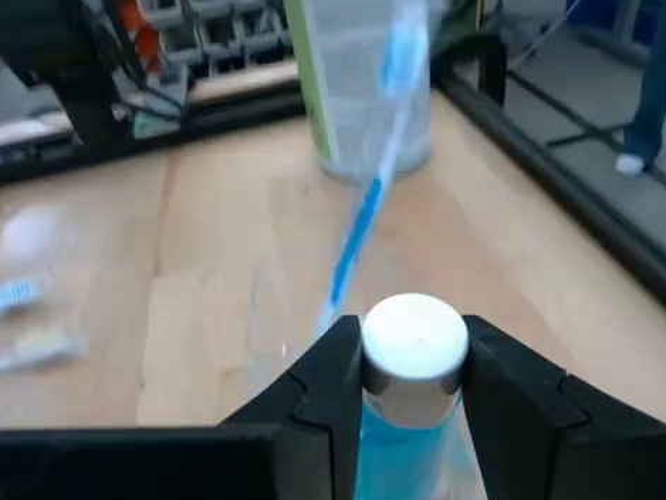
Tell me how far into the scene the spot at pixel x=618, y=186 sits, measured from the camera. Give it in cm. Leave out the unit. 163.1
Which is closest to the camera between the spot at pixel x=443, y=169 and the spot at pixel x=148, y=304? spot at pixel x=148, y=304
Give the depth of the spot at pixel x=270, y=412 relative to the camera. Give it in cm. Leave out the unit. 6.2
